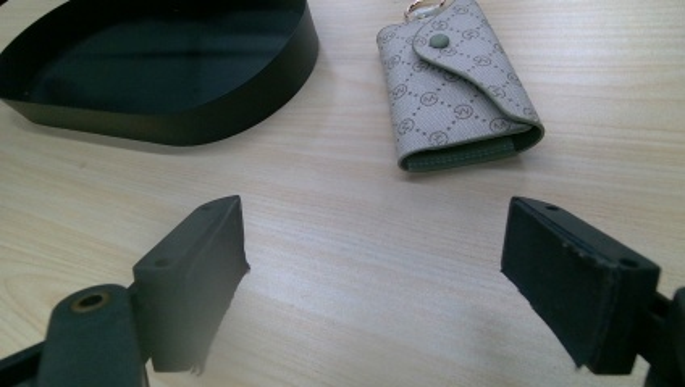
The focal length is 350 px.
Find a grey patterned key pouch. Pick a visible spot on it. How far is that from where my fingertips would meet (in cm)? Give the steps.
Where the fingertips would meet: at (369, 213), depth ~ 11.2 cm
Grey patterned key pouch: at (462, 110), depth ~ 16.4 cm
Forward = object depth - fingertip depth = 16.4 - 11.2 = 5.2 cm
Right of the fingertips ~ 4.8 cm
Down from the fingertips ~ -4.5 cm
Straight-line distance = sqrt(forward**2 + right**2 + down**2) = sqrt(5.2**2 + 4.8**2 + (-4.5)**2) = 8.4 cm
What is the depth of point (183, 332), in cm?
6.7
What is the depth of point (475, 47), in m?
0.178
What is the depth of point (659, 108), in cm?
16.4
